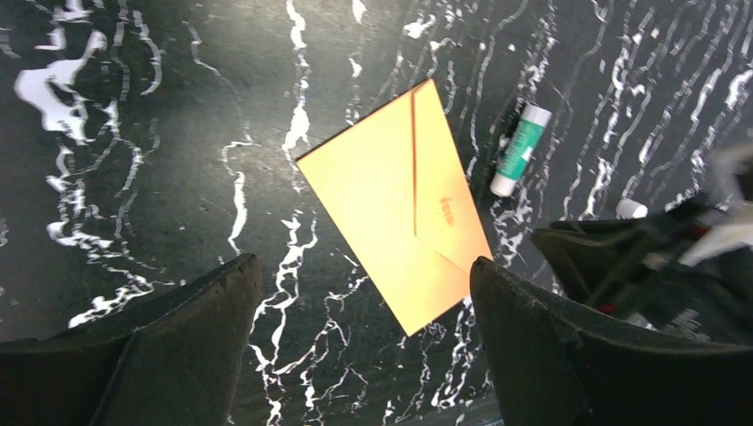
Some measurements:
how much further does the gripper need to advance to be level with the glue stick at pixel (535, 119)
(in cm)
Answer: 16.8 cm
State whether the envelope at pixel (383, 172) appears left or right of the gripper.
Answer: Right
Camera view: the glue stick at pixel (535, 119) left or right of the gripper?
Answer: Right
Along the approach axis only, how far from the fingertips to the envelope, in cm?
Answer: 12.5 cm
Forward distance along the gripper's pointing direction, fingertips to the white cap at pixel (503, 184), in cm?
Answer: 14.3 cm
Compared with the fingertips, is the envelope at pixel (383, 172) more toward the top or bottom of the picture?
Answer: Top
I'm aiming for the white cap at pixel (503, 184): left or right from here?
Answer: Right
